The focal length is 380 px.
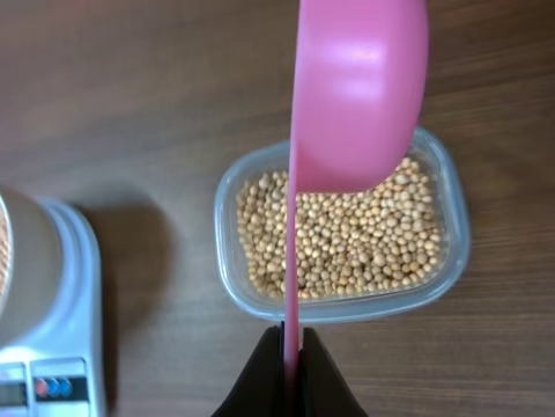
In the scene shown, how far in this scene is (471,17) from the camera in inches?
11.81

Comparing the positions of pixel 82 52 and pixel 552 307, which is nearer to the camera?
pixel 552 307

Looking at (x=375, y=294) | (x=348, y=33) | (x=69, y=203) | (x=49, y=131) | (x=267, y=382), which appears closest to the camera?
(x=267, y=382)

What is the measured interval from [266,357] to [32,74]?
0.533 m

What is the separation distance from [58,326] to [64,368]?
0.040 meters

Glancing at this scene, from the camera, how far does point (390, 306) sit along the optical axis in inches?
8.64

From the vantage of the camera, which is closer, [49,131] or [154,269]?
[154,269]

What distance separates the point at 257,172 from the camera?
26.9cm

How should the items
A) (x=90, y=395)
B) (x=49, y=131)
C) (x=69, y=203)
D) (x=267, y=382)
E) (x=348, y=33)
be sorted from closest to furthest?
(x=267, y=382), (x=348, y=33), (x=90, y=395), (x=69, y=203), (x=49, y=131)

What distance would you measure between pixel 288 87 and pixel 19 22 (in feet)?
1.309

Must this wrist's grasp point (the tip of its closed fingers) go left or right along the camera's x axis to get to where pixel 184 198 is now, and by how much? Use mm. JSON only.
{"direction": "left", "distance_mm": 92}

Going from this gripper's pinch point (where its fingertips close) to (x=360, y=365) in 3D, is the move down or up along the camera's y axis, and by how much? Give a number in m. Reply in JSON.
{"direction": "down", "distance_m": 0.085}

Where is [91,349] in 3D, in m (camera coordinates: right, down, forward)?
(-0.168, 0.128, 0.346)

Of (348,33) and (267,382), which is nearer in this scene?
(267,382)

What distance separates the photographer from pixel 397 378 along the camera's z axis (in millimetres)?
273

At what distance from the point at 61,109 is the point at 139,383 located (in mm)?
317

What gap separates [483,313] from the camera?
261mm

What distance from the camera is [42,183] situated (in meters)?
0.431

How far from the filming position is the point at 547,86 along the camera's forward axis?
0.271 metres

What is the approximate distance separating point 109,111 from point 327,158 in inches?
14.91

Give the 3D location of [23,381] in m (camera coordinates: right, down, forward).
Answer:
(-0.243, 0.166, 0.366)

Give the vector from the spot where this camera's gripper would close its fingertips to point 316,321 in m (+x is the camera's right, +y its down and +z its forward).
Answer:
(0.021, 0.035, 0.138)

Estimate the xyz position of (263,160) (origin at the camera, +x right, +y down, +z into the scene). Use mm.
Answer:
(-10, -33, 262)

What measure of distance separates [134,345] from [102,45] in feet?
1.096

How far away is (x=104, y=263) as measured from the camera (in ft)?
1.251

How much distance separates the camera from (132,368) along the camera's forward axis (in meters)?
0.350

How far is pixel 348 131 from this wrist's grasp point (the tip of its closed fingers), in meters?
0.059
